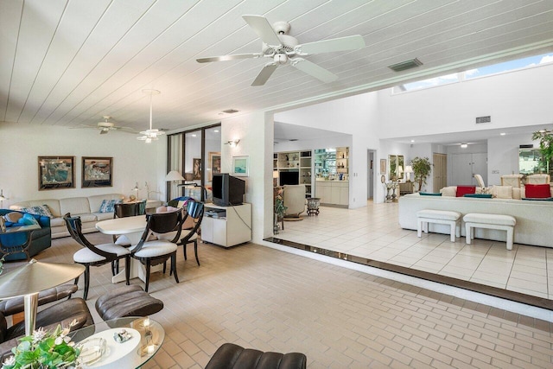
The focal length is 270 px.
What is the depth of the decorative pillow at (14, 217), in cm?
474.6
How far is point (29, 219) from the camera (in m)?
4.801
